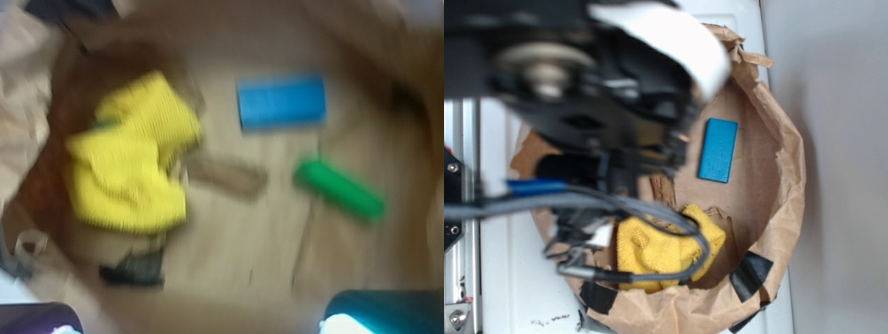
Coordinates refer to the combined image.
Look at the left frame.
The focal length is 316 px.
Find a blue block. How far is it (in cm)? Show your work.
Position in the image: (280, 102)
Edges: (238, 106), (326, 97)
Apparent size = sqrt((326 - 238)^2 + (106 - 97)^2) = 88 px
True size: about 6.2 cm
Distance from the camera = focal length * true size / apparent size = 316 * 6.2 / 88 = 22.3 cm
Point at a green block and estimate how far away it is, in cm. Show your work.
Position in the image: (339, 189)
Edges: (297, 166), (383, 212)
Apparent size = sqrt((383 - 297)^2 + (212 - 166)^2) = 98 px
True size: about 6.5 cm
Distance from the camera = focal length * true size / apparent size = 316 * 6.5 / 98 = 21.0 cm
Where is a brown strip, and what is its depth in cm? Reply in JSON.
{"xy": [230, 177], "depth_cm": 22.7}
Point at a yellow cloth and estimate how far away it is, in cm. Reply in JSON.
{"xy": [130, 160], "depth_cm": 18.6}
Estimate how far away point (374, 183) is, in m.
0.224
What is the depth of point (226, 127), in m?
0.236
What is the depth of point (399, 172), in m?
0.217
